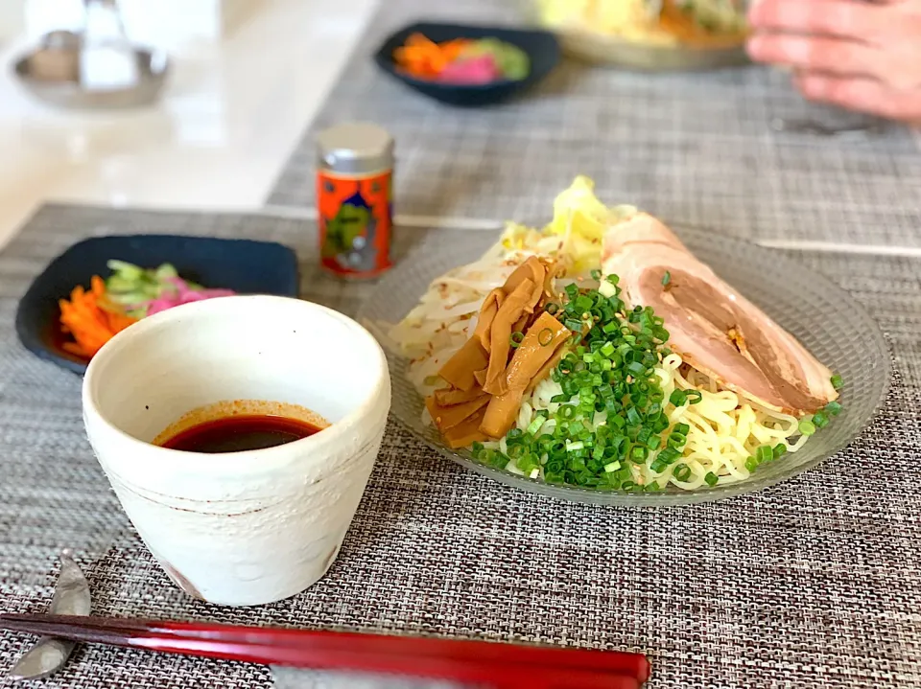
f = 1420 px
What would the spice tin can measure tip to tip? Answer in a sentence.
I'd guess 7.6 cm.
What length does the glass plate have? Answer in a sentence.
My estimate is 24.0 cm.
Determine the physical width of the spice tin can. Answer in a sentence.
It measures about 3.7 cm.
